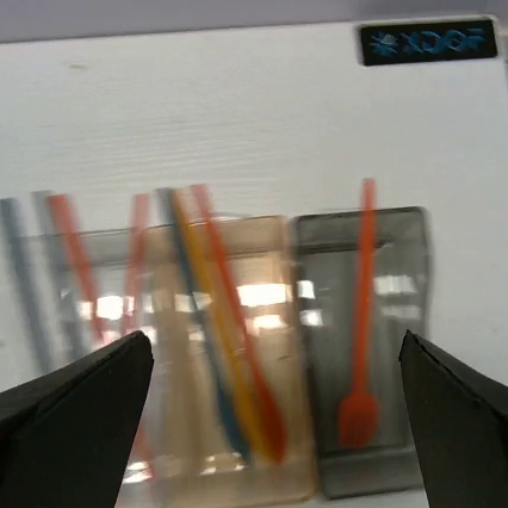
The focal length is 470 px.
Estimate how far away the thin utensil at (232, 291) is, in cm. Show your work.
True span: about 19.9 cm
Edges: (201, 185), (283, 457)
Span in the image = sqrt((283 - 201)^2 + (457 - 185)^2) = 284 px
Distance = focal length * true span / span in the image = 470 * 19.9 / 284 = 32.9 cm
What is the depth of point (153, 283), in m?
0.28
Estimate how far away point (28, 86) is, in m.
0.34
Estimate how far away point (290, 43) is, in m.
0.35
